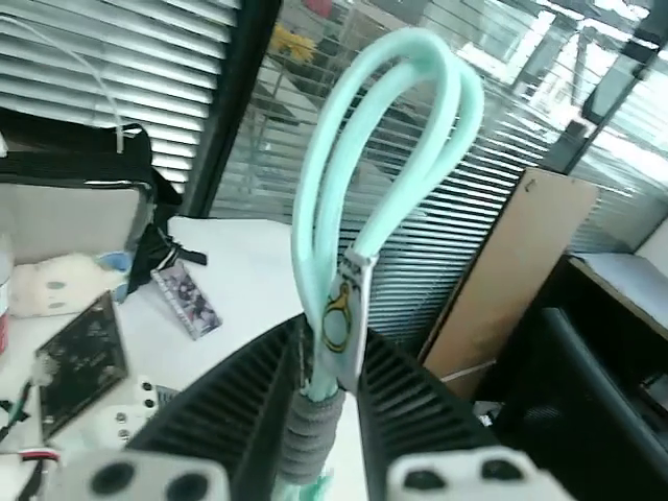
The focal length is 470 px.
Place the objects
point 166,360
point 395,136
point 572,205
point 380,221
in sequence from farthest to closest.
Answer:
point 572,205, point 395,136, point 166,360, point 380,221

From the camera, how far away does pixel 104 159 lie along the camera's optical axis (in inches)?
17.30

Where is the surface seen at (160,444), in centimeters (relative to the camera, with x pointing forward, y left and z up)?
(8.4, 3.2, -3.4)

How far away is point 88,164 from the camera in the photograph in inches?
16.69

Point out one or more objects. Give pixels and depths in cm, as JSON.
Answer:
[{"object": "grey ribbed sleeve", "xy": [311, 423], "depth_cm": 13.4}]

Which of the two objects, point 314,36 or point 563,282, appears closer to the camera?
point 314,36

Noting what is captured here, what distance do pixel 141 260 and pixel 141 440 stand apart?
48.7 centimetres

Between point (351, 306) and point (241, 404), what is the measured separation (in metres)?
0.034

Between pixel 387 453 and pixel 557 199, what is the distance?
116.9cm

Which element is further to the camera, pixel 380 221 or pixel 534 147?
pixel 534 147

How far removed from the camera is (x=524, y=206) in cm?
106.6

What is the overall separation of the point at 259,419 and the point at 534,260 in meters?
1.261

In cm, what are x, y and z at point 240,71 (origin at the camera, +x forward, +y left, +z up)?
(65.6, 14.3, 24.9)

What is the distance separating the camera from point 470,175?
1.017 metres

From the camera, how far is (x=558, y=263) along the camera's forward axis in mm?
1350

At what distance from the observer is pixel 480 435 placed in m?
0.088

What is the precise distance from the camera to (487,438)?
0.287ft

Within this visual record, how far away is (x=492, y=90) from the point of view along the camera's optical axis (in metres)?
0.894
